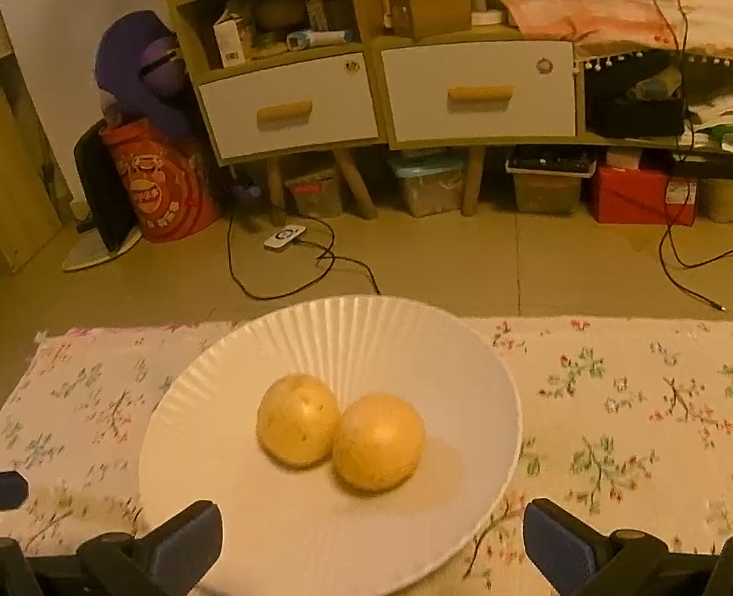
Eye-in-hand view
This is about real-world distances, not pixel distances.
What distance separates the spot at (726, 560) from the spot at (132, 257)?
Just about 1474 mm.
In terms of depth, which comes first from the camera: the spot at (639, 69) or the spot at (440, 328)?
It looks like the spot at (440, 328) is nearer.
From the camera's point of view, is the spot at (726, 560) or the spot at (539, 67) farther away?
Probably the spot at (539, 67).
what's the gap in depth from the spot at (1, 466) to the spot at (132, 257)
The spot at (132, 257) is farther by 1016 mm.
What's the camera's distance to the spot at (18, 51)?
The spot at (18, 51) sits about 1328 mm away.
